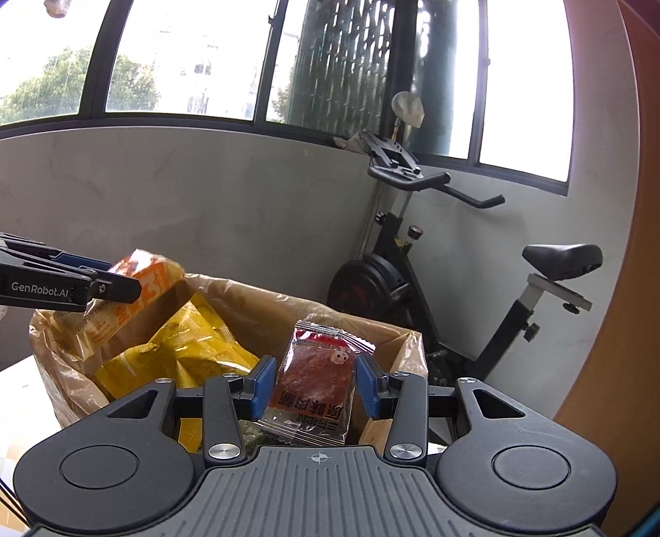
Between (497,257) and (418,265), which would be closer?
(497,257)

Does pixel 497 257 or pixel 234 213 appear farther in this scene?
pixel 234 213

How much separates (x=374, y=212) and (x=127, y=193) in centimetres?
112.1

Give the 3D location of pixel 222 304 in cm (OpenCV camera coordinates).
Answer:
(-10.1, 1.7, 32.1)

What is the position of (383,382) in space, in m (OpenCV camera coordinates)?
(0.022, 0.032, 0.100)

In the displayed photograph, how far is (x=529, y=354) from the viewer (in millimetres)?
903

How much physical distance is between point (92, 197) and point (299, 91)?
1.065 meters

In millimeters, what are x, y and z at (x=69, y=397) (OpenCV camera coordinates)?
(-149, 66, 133)

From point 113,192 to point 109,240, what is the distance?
17.4cm

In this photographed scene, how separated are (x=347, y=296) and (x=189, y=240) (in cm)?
69.2

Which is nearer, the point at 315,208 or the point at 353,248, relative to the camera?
the point at 315,208

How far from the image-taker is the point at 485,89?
1.040 m

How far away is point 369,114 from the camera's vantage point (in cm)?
151.7

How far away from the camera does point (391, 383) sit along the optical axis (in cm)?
9.7

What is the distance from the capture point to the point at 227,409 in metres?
0.074

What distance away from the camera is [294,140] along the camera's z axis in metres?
1.178

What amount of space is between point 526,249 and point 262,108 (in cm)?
115.6

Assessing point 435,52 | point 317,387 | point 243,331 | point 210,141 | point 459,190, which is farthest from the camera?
point 435,52

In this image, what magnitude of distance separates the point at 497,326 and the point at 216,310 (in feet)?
3.458

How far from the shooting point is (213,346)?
241 millimetres

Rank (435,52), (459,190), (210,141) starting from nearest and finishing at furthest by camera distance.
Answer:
1. (210,141)
2. (459,190)
3. (435,52)

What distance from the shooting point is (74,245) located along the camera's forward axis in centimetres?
86.6

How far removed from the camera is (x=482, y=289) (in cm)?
107.6
